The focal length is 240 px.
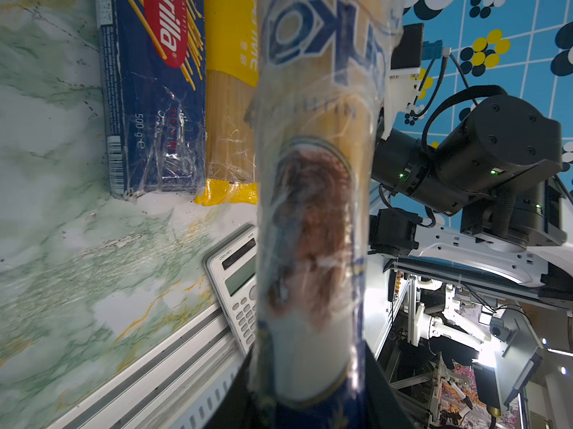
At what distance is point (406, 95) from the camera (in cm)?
21.8

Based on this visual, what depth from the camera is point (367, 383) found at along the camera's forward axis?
69 mm

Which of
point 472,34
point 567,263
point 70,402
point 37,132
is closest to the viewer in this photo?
point 37,132

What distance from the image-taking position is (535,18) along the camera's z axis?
444mm

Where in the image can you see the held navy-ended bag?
(306,222)

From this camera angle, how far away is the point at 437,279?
0.696 m

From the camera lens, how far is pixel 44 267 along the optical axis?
18.6cm

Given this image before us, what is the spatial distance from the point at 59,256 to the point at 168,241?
74mm

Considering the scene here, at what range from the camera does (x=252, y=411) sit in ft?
0.211

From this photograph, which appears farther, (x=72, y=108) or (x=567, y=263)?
(x=567, y=263)

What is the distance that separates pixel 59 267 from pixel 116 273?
0.036 m

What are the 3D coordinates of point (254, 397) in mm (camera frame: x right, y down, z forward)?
(-7, 43, 64)

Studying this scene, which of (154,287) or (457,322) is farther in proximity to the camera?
(457,322)

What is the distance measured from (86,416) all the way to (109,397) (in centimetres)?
1.5

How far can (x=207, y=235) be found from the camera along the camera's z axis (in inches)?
11.01

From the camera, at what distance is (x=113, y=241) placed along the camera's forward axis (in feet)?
0.702

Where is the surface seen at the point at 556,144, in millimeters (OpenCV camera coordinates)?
(195, -47, 152)

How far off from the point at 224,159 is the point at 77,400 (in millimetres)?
214
